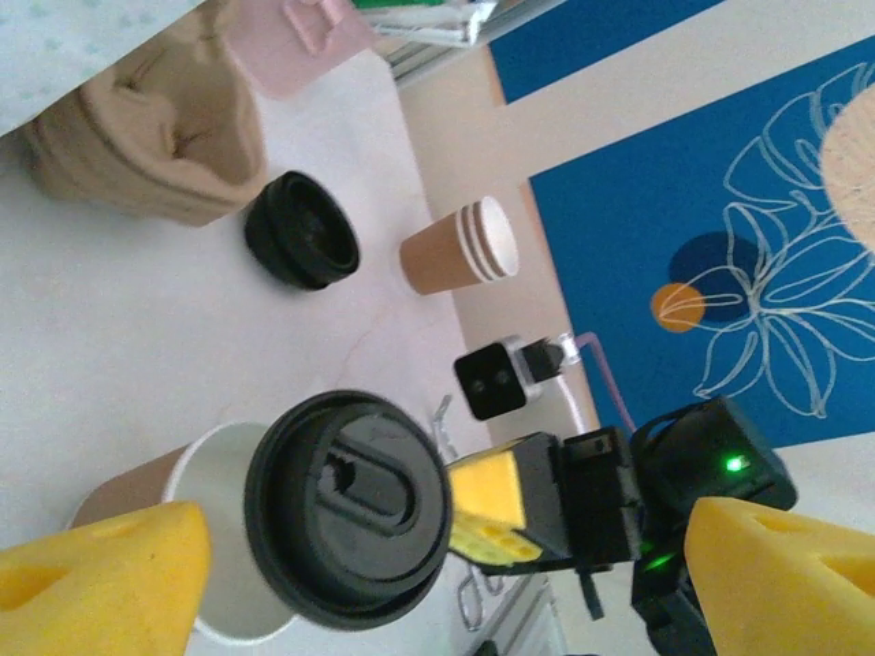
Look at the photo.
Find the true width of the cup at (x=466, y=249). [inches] Somewhere near 2.9 in.
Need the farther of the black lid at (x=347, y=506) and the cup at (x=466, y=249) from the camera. It would be the cup.
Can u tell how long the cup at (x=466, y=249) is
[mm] It's about 126 mm long.
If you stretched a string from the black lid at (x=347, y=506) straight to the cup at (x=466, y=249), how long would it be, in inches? It's about 15.0 in.
